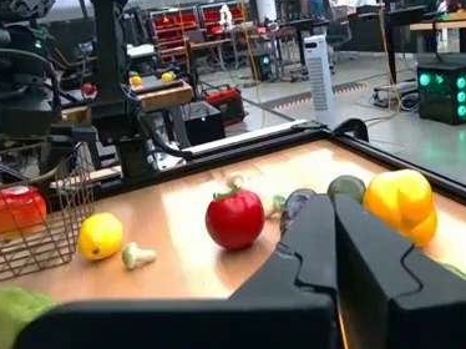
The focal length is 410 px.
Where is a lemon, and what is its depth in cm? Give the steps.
Position in the image: (100, 229)
Edges: (100, 213), (100, 258)
Apparent size = 258 − 213 = 45 px
Real size ≈ 5.5 cm
Distance = focal length × real size ÷ apparent size = 410 × 5.5 ÷ 45 = 50.1 cm
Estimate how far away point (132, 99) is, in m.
0.692
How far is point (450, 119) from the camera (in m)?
3.490
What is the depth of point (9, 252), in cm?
54.4
